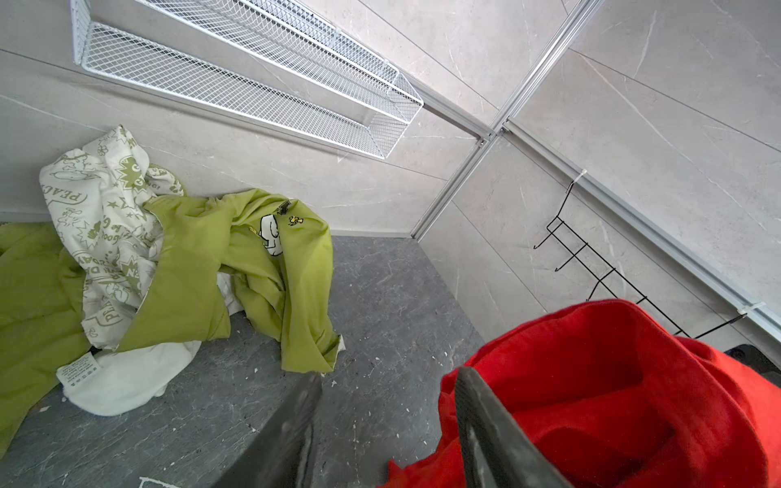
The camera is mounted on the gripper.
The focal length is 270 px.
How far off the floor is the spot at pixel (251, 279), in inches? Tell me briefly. Its height is 3.7in.
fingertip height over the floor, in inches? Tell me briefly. I'd estimate 15.3in.
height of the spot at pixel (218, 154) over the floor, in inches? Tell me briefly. Its height is 5.9in.
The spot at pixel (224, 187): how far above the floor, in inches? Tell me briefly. Its height is 3.1in.
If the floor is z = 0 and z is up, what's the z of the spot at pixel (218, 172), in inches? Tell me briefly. Its height is 4.4in.
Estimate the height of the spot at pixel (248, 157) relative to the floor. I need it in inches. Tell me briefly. It's 6.2in up.
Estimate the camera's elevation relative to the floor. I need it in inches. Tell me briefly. It's 18.5in up.
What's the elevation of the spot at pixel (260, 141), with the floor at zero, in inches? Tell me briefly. It's 7.6in up.
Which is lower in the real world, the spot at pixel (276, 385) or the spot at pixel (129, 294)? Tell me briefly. It's the spot at pixel (276, 385).
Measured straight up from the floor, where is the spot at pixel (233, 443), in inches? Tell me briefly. Its height is 0.0in.
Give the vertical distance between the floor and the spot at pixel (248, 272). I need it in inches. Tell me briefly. It's 3.9in up.
